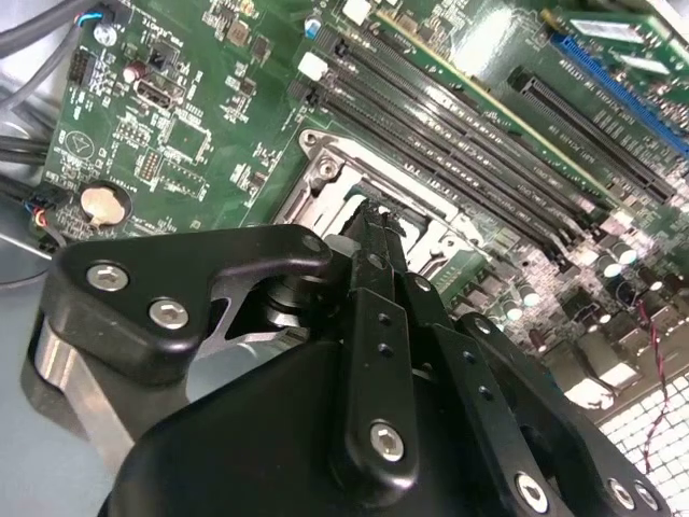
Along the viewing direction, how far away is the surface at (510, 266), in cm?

21.3cm.

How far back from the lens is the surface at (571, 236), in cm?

19.8cm.

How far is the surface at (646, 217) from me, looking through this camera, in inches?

8.0in.

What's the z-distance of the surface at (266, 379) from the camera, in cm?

7.3cm.

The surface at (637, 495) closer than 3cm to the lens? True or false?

False.

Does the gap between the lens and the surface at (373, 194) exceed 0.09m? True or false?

True.

